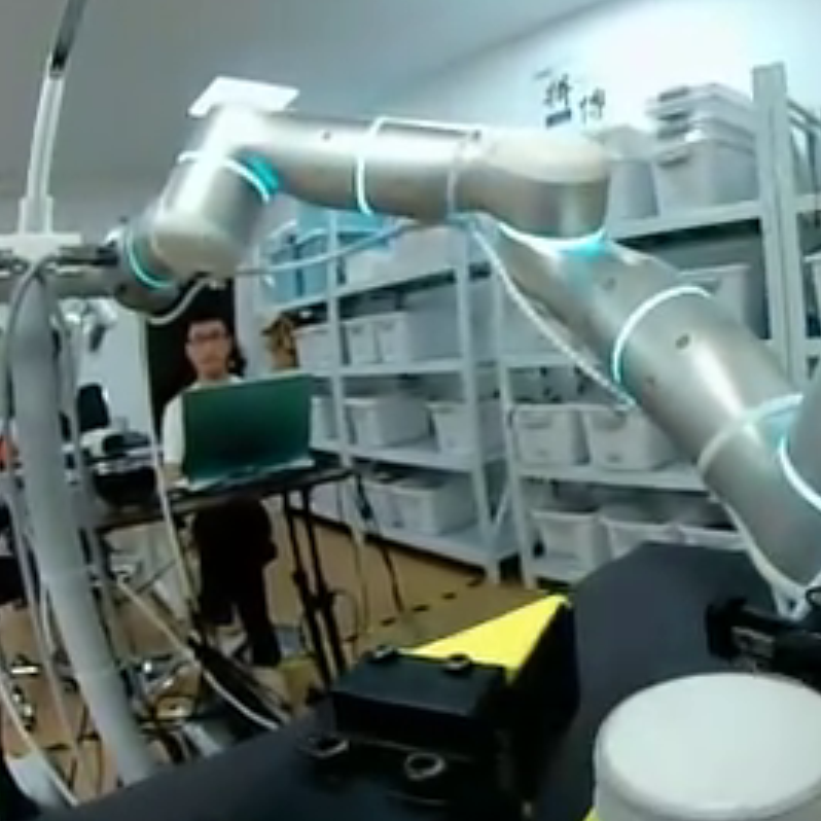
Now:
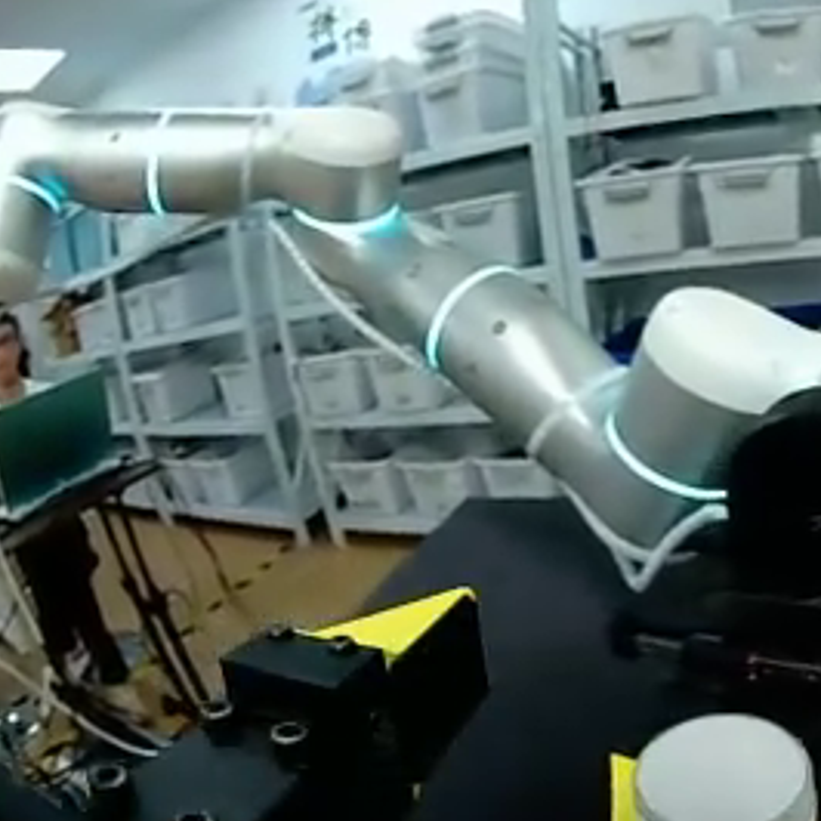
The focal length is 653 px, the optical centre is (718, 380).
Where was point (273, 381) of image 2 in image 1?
[487, 424]
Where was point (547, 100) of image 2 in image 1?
[777, 174]
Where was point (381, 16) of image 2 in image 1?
[614, 87]
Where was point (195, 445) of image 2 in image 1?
[399, 473]
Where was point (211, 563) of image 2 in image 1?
[389, 579]
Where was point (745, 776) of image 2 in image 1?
[752, 743]
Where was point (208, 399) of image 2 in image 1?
[420, 432]
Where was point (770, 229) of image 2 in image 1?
out of view
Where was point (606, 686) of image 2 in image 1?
hidden
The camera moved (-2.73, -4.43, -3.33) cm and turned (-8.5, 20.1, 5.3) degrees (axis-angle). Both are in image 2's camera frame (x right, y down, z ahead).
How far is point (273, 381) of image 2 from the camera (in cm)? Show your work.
Same point in image 1: (487, 424)
Lens distortion: too large to triangulate
Estimated depth ~ 205.2 cm
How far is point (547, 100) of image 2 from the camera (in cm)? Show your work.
Same point in image 1: (777, 174)
Lens distortion: too large to triangulate
Estimated depth ~ 165.7 cm
